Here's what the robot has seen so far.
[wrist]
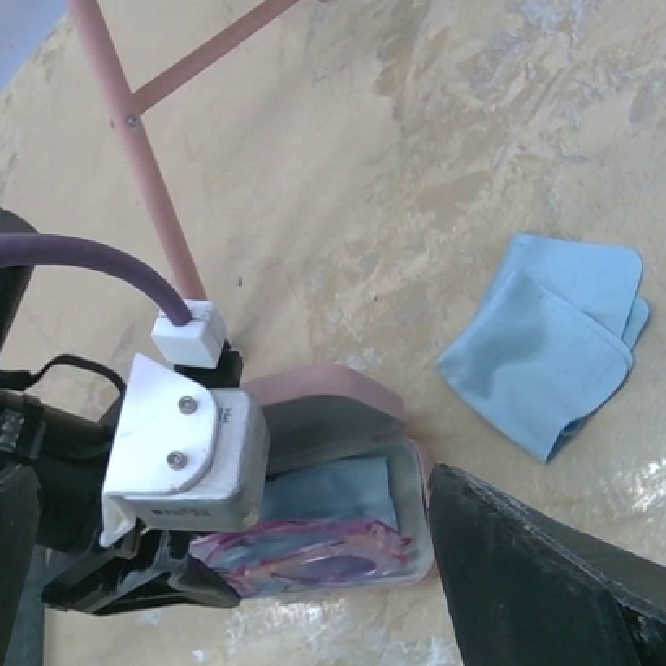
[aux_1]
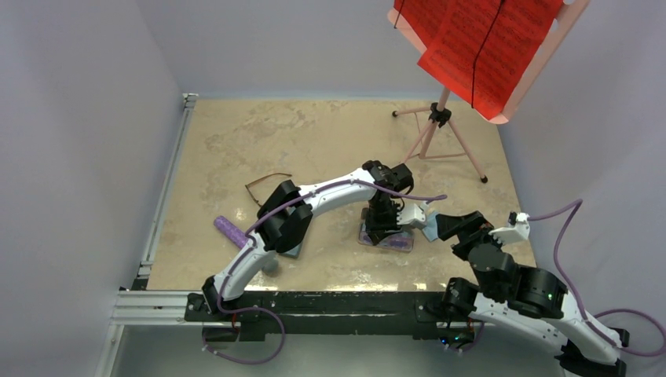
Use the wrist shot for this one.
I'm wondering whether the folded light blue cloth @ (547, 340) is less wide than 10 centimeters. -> Yes
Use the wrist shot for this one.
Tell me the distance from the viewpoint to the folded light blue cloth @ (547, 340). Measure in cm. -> 30.0 centimeters
